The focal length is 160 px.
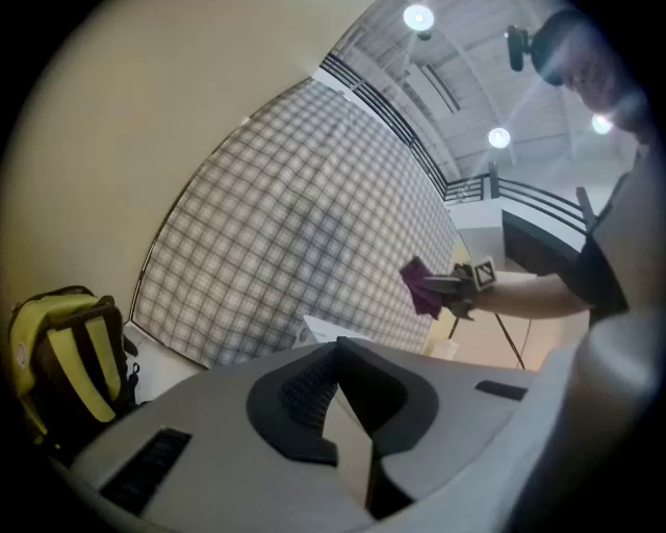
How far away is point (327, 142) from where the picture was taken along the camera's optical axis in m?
0.72

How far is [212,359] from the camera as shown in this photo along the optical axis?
52.0 centimetres

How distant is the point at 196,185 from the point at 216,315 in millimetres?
548

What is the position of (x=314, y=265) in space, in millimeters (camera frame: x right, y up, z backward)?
(-85, 0, -712)

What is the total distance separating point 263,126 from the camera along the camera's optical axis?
0.58m

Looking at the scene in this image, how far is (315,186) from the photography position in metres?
0.70

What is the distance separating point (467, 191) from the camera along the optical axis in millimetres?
2504

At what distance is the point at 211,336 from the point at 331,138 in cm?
112.6

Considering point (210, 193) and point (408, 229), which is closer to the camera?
point (210, 193)

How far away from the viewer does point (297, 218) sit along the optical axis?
675 millimetres

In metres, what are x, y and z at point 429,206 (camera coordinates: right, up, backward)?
(0.783, 0.487, -1.127)

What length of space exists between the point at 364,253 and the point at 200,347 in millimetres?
893

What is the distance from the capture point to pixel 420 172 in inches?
41.05

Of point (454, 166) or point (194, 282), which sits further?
point (454, 166)

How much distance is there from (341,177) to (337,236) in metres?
0.32

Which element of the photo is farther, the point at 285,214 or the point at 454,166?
the point at 454,166

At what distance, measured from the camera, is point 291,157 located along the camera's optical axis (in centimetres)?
65.2
